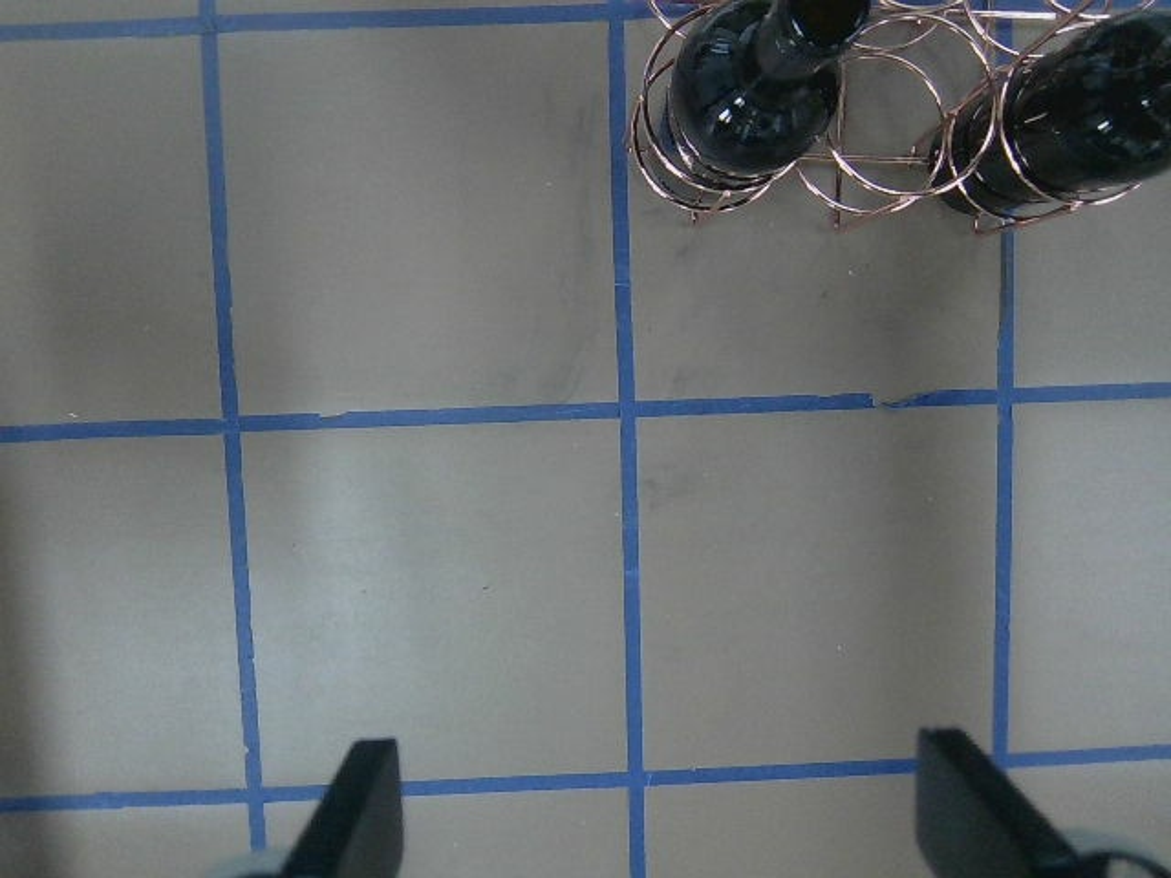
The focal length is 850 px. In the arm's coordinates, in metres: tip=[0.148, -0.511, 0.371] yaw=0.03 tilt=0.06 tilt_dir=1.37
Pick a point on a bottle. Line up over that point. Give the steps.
Bottle: at (754, 77)
Where the gripper would land: (603, 513)
Offset right in the picture ≈ 0.057 m
Offset up in the picture ≈ 0.191 m
Picture right, in the arm's axes = (cos(yaw), sin(yaw)) = (cos(0.03), sin(0.03)) = (1.000, 0.030)
Picture up, in the arm's axes = (-sin(yaw), cos(yaw)) = (-0.030, 1.000)
Move = offset right * picture right + offset up * picture up = 0.057 * (1.000, 0.030) + 0.191 * (-0.030, 1.000) = (0.051, 0.193) m
Goal = tip + move = (0.148, -0.511) + (0.051, 0.193) = (0.199, -0.318) m
Length of the move = sqrt(0.051^2 + 0.193^2) = 0.200 m
Lined up before the move (within 0.02 m)? 0.200 >= 0.02, so no
